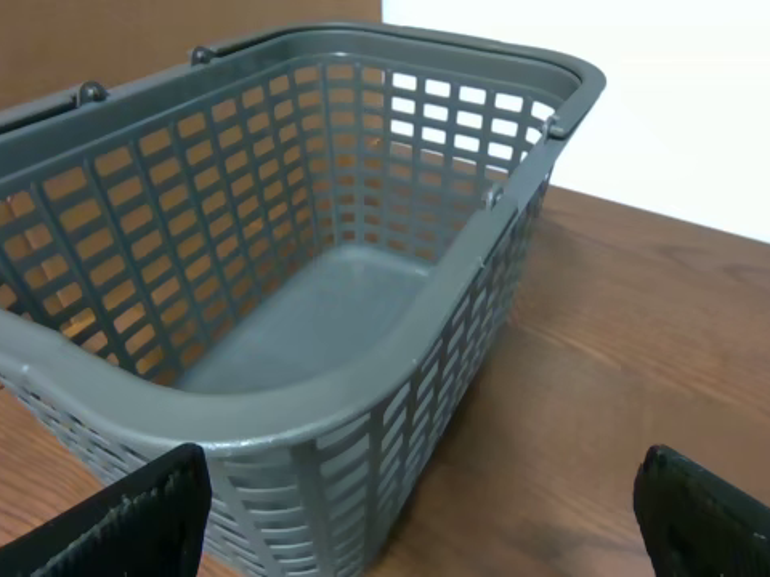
the gray basket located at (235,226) side relative to gripper (left/right):
left
TCP to the gray basket along tool axis (millimeters):
388
